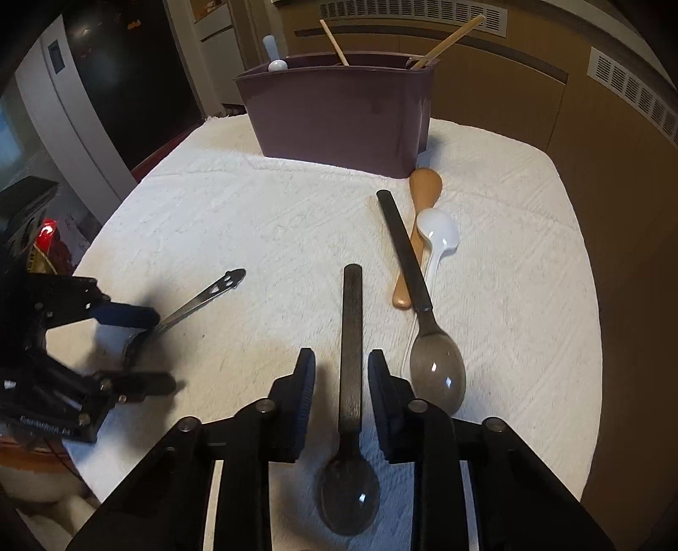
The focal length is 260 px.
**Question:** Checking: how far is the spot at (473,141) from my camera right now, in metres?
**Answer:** 0.250 m

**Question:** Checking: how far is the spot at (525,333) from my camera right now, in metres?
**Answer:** 0.137 m

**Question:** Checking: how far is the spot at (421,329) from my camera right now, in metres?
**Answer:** 0.142 m

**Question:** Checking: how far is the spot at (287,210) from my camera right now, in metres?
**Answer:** 0.212 m

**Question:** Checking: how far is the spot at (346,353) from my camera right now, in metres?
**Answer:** 0.142 m

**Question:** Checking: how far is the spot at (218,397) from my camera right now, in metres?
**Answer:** 0.139 m

